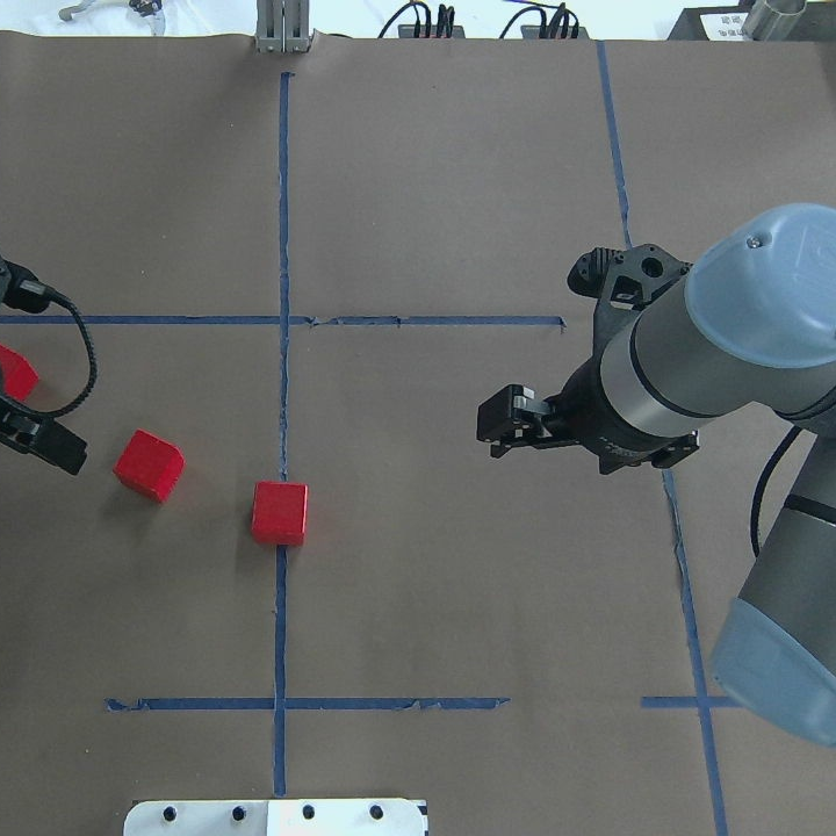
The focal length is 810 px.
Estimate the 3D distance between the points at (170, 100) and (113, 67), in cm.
9.1
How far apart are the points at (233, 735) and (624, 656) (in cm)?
37.6
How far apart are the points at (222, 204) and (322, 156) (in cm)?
13.9
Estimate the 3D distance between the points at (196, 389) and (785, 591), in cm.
59.1
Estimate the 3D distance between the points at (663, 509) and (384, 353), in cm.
32.7
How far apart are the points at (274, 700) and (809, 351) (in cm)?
55.2
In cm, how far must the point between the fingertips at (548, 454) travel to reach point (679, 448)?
11.1
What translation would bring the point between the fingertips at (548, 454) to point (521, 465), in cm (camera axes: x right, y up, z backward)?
2.4, -1.9, -17.2
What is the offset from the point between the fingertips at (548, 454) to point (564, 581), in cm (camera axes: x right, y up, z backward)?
5.5, -13.0, -12.8
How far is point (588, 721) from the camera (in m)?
0.76
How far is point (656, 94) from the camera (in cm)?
101.5
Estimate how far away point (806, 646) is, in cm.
39.4
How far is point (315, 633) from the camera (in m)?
0.78
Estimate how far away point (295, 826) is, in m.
0.71
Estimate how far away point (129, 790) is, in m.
0.73
